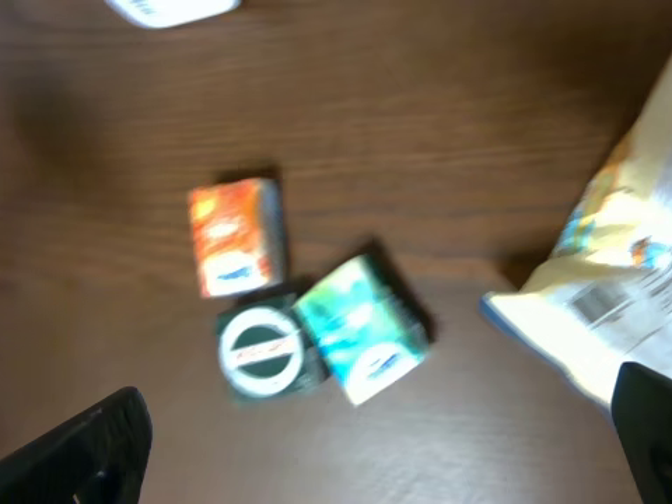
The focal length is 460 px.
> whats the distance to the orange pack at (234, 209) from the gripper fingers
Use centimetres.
22.8
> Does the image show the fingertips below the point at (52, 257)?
yes
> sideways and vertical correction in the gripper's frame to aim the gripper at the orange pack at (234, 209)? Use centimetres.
8.9 to the left, 2.7 down
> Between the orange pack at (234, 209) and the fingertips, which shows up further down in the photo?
the fingertips
